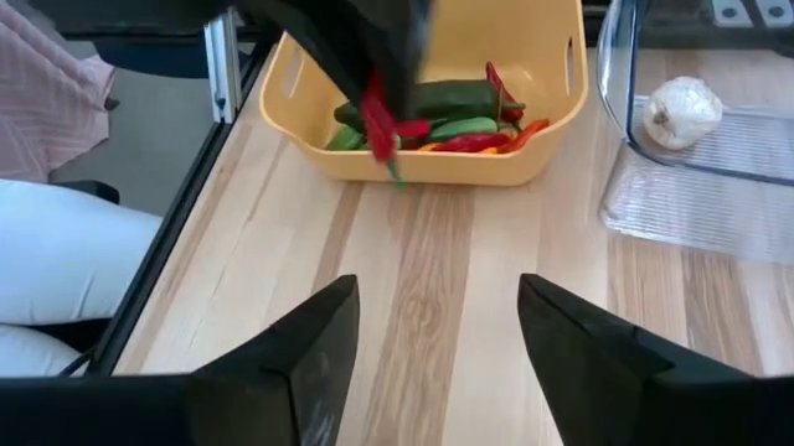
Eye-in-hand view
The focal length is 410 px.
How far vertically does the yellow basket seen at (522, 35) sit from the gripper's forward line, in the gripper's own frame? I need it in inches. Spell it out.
Three inches up

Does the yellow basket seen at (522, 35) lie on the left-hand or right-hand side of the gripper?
Right

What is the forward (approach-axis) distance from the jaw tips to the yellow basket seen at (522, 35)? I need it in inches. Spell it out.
Ten inches

